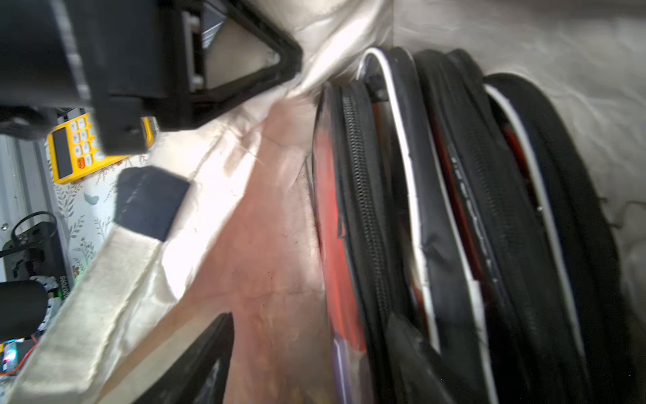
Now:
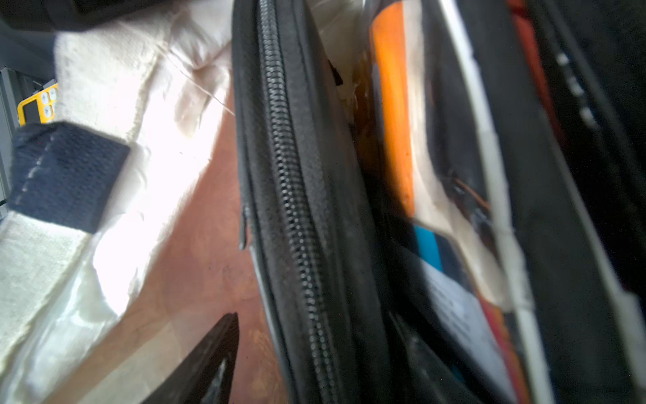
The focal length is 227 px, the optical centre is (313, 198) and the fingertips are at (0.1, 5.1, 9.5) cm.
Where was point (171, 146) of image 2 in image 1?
[217, 184]
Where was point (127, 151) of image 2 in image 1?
[188, 186]
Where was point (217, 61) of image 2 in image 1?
[254, 129]
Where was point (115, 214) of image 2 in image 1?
[177, 229]
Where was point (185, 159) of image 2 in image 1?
[226, 192]
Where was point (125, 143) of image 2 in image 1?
[187, 180]
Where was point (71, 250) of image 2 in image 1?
[149, 252]
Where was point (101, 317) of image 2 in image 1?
[167, 299]
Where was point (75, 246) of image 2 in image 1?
[152, 250]
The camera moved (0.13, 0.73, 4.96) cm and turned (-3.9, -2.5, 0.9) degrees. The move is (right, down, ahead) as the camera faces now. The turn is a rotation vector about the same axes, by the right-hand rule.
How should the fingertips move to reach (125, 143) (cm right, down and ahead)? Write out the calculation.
Match in image 1: (187, 180)
Lens distortion: small
Without the rotation = (187, 180) rotated by (3.9, 2.5, -0.9) degrees = (198, 167)
Parallax in x = 198 − 125 = 73 px
Pixels from centre = 198 − 313 = -115 px
Depth = (focal length × move right − pixels from centre × move ahead) / parallax = (227 × 0.13 − (-115) × 4.96) / 73 = (29.51 − (-570.4)) / 73 = 599.91 / 73 = 8.2 cm
Right of the camera = (x − centre x) × depth / focal length = (125 − 313) × 8.2 / 227 = -6.8 cm
Down from the camera = (y − centre y) × depth / focal length = (143 − 198) × 8.2 / 227 = -2.0 cm
From the fingertips = (right, down, depth) − fingertips = (-6.8, -2.0, 8.2) − (0.1, 5.1, 9.5) = (-6.9, -7.1, -1.3) cm
Between the fingers? no
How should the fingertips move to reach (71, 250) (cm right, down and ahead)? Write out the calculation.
Match in image 1: (149, 252)
Lens distortion: small
Without the rotation = (149, 252) rotated by (3.9, 2.5, -0.9) degrees = (166, 237)
Parallax in x = 166 − 71 = 95 px
Pixels from centre = 166 − 313 = -147 px
Depth = (focal length × move right − pixels from centre × move ahead) / parallax = (227 × 0.13 − (-147) × 4.96) / 95 = (29.51 − (-729.12)) / 95 = 758.63 / 95 = 8.0 cm
Right of the camera ≈ -8.6 cm
Down from the camera ≈ 1.7 cm
From the fingertips = (right, down, depth) − fingertips = (-8.6, 1.7, 8.0) − (0.1, 5.1, 9.5) = (-8.7, -3.4, -1.5) cm
Between the fingers? no
